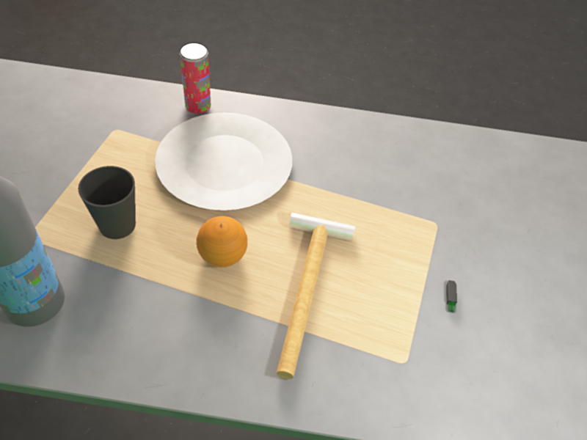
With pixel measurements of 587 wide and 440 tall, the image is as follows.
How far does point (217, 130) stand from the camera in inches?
44.62

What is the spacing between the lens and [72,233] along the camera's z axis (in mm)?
965

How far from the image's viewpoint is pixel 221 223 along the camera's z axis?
35.05 inches

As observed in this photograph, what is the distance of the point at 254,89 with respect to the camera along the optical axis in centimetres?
246.6

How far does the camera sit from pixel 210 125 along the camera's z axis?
3.726ft

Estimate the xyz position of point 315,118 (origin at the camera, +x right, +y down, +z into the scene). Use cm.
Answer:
(4.6, -20.9, 118.7)

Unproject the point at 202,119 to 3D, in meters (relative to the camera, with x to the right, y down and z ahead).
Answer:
(-0.179, -0.198, 1.140)

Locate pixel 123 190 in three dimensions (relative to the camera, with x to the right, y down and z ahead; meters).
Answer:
(-0.282, -0.049, 0.960)

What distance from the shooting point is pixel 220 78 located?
249.7 centimetres

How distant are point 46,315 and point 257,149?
0.482m

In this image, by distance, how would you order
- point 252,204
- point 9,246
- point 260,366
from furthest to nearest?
point 252,204
point 260,366
point 9,246

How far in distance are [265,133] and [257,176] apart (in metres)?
0.108

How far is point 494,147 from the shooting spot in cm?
116.8

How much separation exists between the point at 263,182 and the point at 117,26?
199.1 centimetres

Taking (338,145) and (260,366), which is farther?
(338,145)

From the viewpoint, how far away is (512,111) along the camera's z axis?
2490 millimetres

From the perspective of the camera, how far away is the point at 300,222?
0.981 metres

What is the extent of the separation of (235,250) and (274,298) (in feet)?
0.319

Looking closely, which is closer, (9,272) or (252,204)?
(9,272)

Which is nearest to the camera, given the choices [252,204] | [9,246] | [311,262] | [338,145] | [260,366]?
[9,246]

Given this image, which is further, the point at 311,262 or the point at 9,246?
the point at 311,262

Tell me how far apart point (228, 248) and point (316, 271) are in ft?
0.479

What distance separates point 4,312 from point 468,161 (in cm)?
85.6
